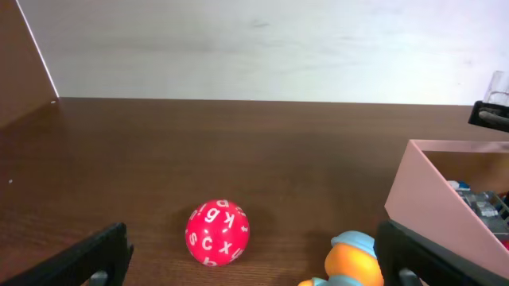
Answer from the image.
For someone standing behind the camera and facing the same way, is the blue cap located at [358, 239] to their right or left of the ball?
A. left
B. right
B.

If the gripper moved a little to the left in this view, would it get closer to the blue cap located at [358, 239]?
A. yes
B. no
B.

